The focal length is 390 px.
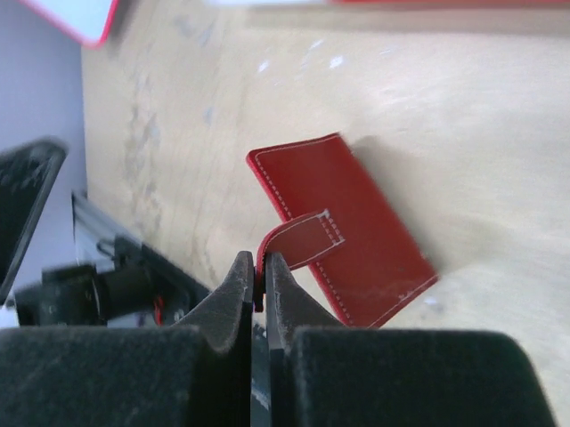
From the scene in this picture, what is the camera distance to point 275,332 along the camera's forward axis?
77 millimetres

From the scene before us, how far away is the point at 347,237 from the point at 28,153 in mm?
171

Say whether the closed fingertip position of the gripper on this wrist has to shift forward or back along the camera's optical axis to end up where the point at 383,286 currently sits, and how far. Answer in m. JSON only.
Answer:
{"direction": "forward", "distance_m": 0.056}

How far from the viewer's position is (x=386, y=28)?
9.17 inches

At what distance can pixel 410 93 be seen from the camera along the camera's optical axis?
0.228 meters

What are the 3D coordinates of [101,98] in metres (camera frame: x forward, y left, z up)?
(0.535, 0.260, 0.163)

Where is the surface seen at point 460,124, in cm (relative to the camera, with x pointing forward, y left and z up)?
(21.2, -9.3, 4.7)

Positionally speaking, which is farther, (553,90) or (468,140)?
(468,140)

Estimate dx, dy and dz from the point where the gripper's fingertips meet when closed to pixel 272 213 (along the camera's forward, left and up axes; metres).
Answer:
(0.175, 0.002, 0.018)

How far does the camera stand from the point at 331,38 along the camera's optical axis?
0.851ft

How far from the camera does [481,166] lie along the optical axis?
207 millimetres

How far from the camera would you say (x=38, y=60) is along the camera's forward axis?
1.870 feet

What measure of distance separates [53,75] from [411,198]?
0.603 m

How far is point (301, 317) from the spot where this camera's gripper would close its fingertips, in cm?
6.6

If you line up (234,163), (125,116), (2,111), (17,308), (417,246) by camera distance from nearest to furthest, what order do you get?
(417,246), (234,163), (17,308), (125,116), (2,111)

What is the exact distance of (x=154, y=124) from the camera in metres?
0.442

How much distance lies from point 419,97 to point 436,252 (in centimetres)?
9.0

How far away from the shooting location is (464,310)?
0.735 ft

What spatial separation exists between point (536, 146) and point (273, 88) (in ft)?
0.601

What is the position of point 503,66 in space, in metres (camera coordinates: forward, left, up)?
(0.194, -0.106, 0.072)

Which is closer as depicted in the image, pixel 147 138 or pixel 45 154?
pixel 45 154

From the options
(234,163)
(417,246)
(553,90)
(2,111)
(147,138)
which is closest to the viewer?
(553,90)

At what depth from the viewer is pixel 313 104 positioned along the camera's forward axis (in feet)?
0.910

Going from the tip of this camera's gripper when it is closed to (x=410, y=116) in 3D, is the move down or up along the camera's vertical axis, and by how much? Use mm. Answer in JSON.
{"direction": "up", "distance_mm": 74}

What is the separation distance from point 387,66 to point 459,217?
9.8 centimetres

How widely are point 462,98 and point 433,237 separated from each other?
7.9 cm
